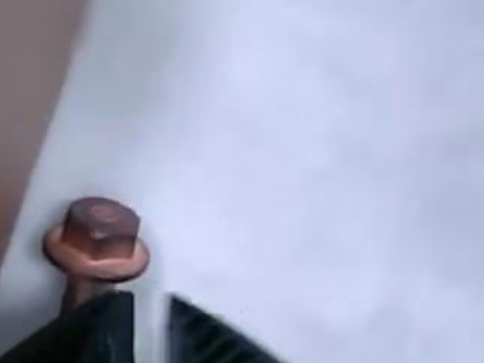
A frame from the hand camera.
What's the range from the camera to the bolt at 98,247?
1. 21.7 cm
2. 12.8 cm
Answer: 2
the bolt at 98,247, width
1. 3.3 cm
2. 1.8 cm
Answer: 2
